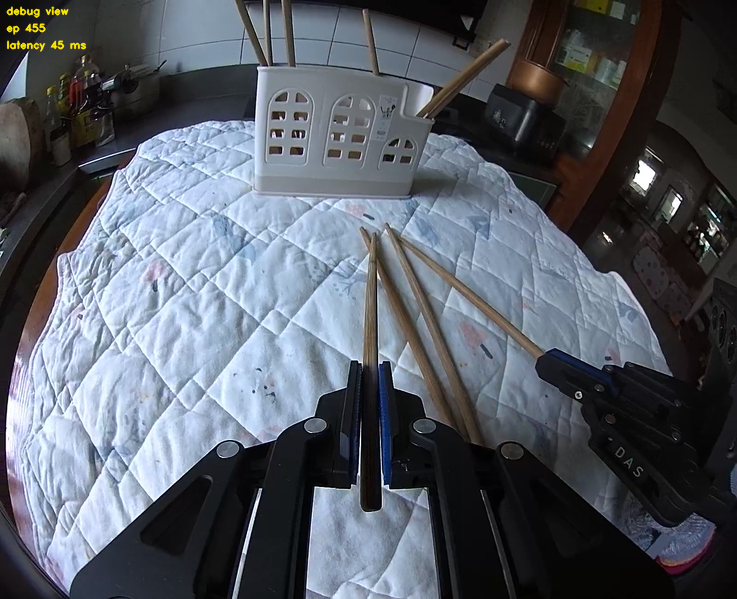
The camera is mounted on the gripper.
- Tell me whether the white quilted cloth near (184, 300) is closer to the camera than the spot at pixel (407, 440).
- no
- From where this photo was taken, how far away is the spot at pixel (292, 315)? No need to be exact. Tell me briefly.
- Around 20 cm.
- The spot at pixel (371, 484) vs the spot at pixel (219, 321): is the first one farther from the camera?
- no
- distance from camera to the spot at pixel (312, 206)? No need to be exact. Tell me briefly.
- About 29 cm.
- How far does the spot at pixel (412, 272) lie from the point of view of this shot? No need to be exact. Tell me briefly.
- About 25 cm.
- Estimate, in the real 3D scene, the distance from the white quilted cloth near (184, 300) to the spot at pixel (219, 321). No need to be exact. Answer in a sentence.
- They're about 4 cm apart.
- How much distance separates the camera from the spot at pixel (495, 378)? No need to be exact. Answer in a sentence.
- The camera is 20 cm from the spot at pixel (495, 378).
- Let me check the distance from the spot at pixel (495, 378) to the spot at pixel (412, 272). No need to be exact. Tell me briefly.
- Roughly 11 cm.
